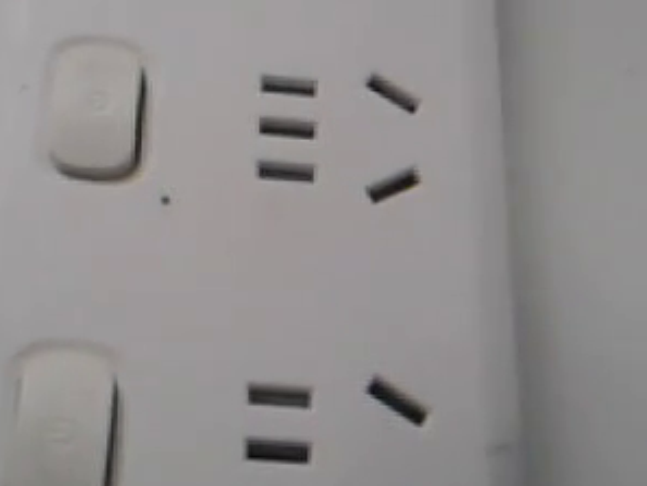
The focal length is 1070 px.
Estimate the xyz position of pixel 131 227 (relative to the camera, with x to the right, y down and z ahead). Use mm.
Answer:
(-23, -2, 129)

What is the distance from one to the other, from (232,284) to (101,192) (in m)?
0.020

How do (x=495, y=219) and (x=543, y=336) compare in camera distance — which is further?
(x=543, y=336)

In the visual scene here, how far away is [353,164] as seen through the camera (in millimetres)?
137

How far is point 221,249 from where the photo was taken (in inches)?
5.12

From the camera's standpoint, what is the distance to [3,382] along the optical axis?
0.120 metres

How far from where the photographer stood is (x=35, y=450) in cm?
11.7

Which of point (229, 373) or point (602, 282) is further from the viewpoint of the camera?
point (602, 282)

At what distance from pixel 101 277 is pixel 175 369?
0.046 feet

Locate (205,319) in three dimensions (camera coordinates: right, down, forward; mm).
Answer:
(-14, 9, 127)

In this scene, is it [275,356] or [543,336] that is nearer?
[275,356]

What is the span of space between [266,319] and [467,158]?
3.5 centimetres

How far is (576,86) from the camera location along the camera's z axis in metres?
0.185

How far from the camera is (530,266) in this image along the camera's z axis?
17.2 cm

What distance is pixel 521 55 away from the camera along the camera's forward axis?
0.608 feet

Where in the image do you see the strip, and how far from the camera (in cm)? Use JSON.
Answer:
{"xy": [253, 262], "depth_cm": 13.0}

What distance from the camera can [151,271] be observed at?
0.418ft

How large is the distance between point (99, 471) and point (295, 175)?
4.4 cm
